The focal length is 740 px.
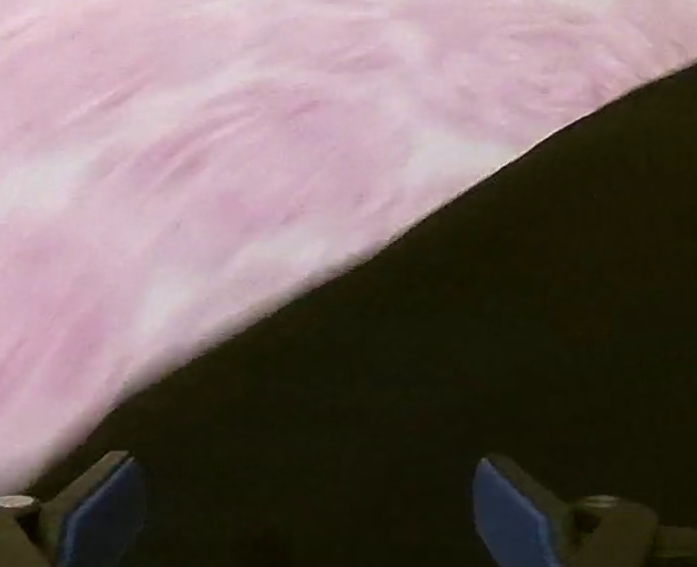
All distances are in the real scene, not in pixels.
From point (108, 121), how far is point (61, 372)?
13.5 cm

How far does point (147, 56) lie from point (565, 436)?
280 millimetres

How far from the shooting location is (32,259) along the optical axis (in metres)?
0.303

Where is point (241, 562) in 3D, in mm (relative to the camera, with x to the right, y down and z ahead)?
(-33, 88, 221)

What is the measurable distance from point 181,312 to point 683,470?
195mm

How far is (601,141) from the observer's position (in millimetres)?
303

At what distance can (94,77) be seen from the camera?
36.4cm

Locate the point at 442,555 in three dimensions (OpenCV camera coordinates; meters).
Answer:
(0.030, 0.084, 0.218)

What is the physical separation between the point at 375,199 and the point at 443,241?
0.048m

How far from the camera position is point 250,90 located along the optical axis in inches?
13.90

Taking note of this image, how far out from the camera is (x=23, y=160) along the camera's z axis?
334 mm

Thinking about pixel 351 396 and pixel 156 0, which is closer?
pixel 351 396

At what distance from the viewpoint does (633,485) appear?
22.5 cm

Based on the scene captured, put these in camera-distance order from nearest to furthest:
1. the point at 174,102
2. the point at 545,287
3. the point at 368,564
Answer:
the point at 368,564 → the point at 545,287 → the point at 174,102

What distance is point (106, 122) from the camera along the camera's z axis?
345mm

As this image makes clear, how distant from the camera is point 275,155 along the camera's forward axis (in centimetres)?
33.0

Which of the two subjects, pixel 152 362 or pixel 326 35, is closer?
pixel 152 362

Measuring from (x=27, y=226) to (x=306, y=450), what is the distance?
0.558 feet

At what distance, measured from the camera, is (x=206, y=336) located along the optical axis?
28.2 cm

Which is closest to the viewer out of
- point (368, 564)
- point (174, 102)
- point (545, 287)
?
point (368, 564)

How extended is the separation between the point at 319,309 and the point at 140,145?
133 mm

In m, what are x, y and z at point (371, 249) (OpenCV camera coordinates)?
(0.009, -0.014, 0.301)
